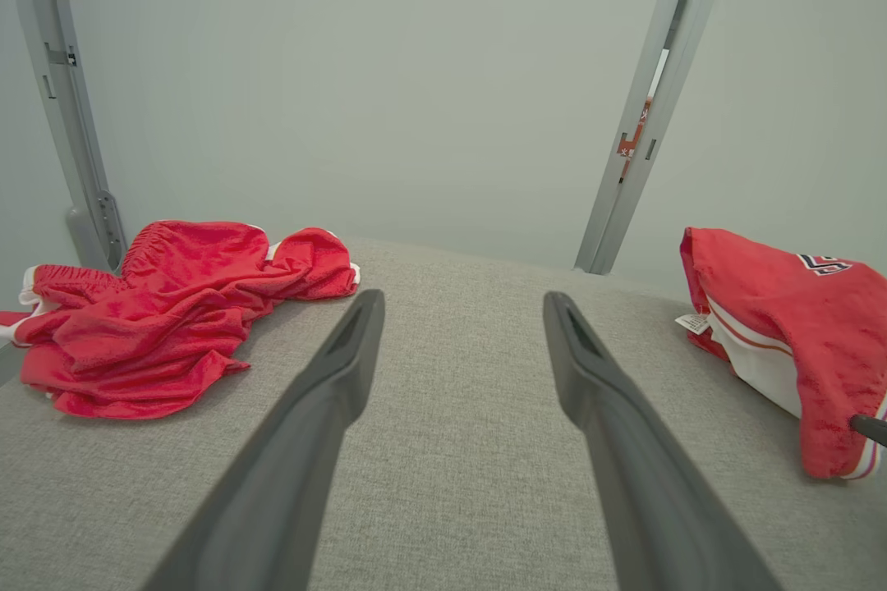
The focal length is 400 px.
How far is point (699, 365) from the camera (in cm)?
33.7
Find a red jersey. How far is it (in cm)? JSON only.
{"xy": [796, 327], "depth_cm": 25.7}
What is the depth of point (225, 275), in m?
0.290
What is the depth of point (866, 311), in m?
0.249
